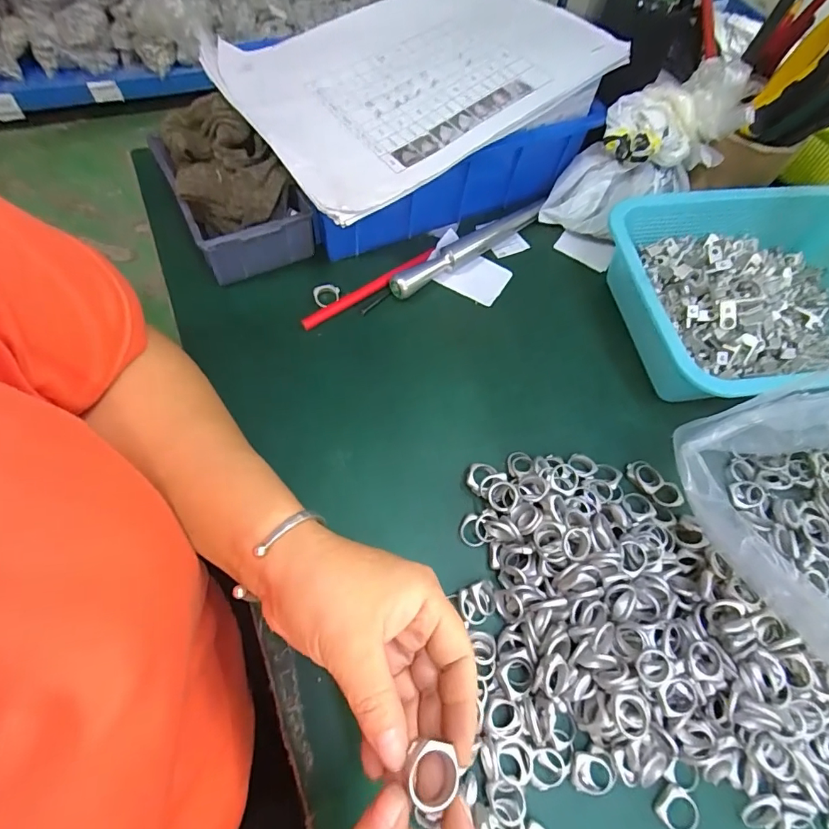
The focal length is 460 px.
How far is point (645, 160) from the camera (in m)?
0.40
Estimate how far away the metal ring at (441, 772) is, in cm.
19.3
